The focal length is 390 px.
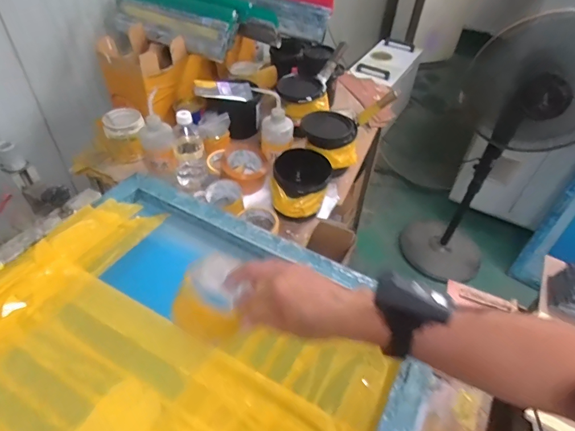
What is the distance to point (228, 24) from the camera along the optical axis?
0.938 meters

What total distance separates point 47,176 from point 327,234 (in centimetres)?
94.0

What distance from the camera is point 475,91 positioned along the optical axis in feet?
4.472

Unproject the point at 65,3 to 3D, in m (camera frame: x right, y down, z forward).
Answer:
(-0.612, -0.585, 1.062)

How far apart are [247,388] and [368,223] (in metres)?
1.511

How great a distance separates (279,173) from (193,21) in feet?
1.624

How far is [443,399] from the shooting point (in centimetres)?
57.6

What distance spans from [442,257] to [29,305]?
186.7 centimetres

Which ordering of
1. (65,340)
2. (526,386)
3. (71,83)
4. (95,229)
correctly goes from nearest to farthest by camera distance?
(526,386)
(65,340)
(95,229)
(71,83)

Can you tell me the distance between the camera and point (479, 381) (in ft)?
1.201

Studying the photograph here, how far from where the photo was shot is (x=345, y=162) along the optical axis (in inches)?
35.58

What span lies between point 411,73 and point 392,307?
2.610 meters

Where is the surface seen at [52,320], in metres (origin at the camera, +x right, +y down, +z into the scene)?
(-0.387, 0.173, 0.633)

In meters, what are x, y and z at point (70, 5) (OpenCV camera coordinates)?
(-0.605, -0.585, 1.073)

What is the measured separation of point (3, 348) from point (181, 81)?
28.06 inches

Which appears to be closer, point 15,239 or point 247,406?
point 247,406

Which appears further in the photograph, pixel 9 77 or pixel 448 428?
pixel 9 77

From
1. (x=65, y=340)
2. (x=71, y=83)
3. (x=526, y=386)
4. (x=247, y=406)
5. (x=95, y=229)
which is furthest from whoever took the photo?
(x=71, y=83)

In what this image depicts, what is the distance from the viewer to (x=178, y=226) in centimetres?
78.3

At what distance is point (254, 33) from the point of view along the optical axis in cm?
108.2

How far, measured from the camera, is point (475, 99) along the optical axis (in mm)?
1403

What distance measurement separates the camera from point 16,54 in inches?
39.71

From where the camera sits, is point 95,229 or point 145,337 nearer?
point 145,337
